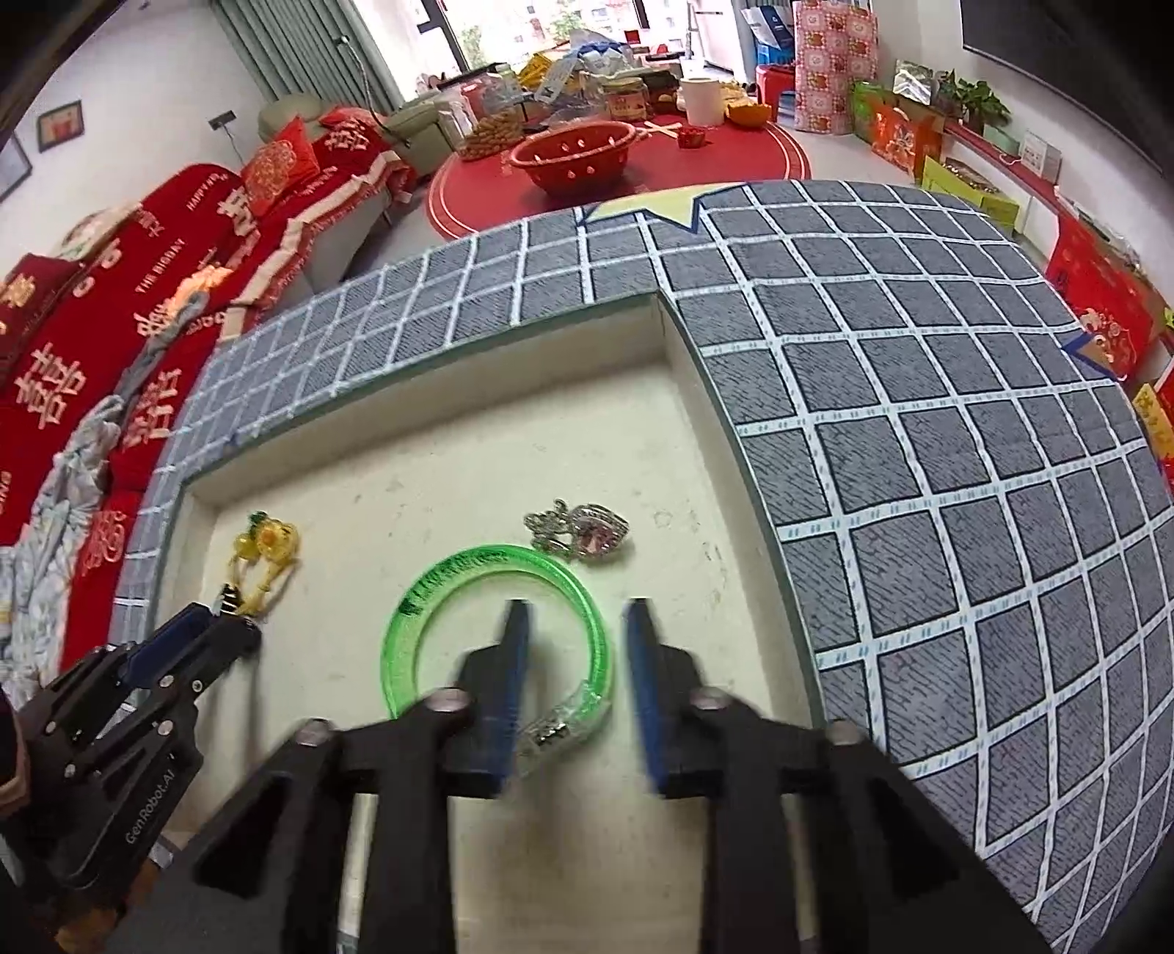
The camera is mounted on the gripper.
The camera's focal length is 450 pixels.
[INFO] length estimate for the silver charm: 34 mm
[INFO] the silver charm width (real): 17 mm
